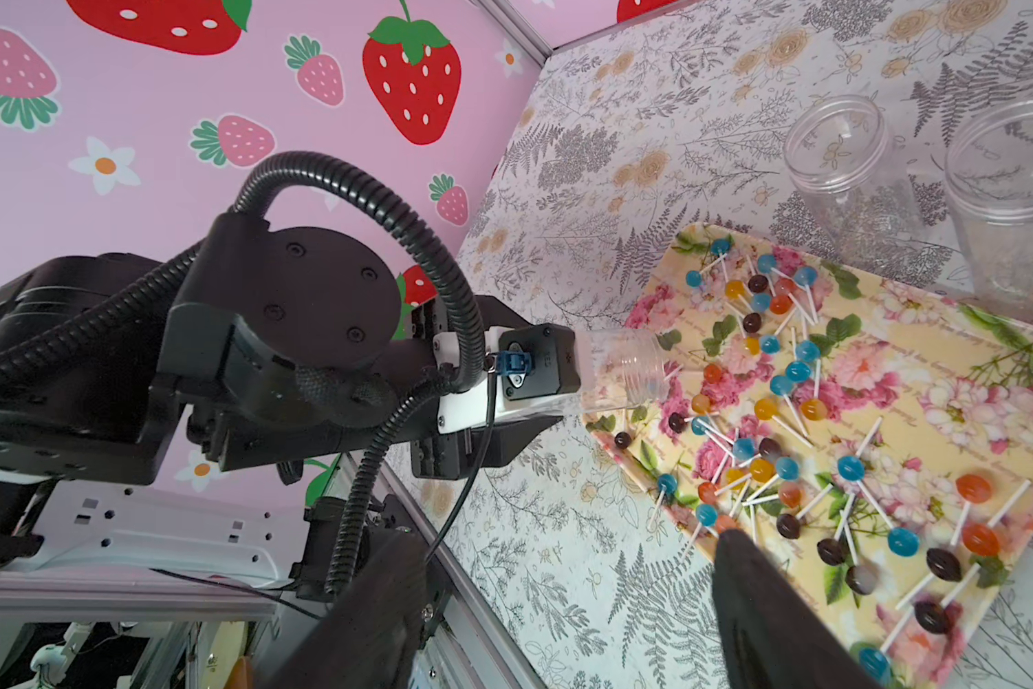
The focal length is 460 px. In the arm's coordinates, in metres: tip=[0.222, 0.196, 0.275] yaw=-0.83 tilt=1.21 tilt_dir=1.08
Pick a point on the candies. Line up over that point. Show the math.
Candies: at (779, 385)
Spot straight below the gripper: (878, 620)
Gap right in the picture ~ -0.014 m
Gap up in the picture ~ 0.132 m
Picture right, in the arm's axes = (cos(yaw), sin(yaw)) = (cos(-0.83), sin(-0.83)) = (0.675, -0.738)
Picture up, in the arm's axes = (-sin(yaw), cos(yaw)) = (0.738, 0.675)
Move = gap right * picture right + gap up * picture up = -0.014 * (0.675, -0.738) + 0.132 * (0.738, 0.675) = (0.088, 0.099) m
New position = tip + move = (0.222, 0.196) + (0.088, 0.099) = (0.310, 0.295) m
Length of the move = sqrt(0.088**2 + 0.099**2) = 0.132 m
Lined up to begin with (within 0.02 m)? 0.132 >= 0.02, so no
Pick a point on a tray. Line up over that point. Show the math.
Tray: at (1027, 410)
Spot straight below the gripper: (878, 620)
Gap right in the picture ~ 0.103 m
Gap up in the picture ~ 0.086 m
Picture right, in the arm's axes = (cos(yaw), sin(yaw)) = (cos(-0.83), sin(-0.83)) = (0.675, -0.738)
Picture up, in the arm's axes = (-sin(yaw), cos(yaw)) = (0.738, 0.675)
Move = gap right * picture right + gap up * picture up = 0.103 * (0.675, -0.738) + 0.086 * (0.738, 0.675) = (0.133, -0.018) m
New position = tip + move = (0.222, 0.196) + (0.133, -0.018) = (0.355, 0.178) m
Length of the move = sqrt(0.133**2 + (-0.018)**2) = 0.134 m
Lined up to begin with (within 0.02 m)? 0.134 >= 0.02, so no
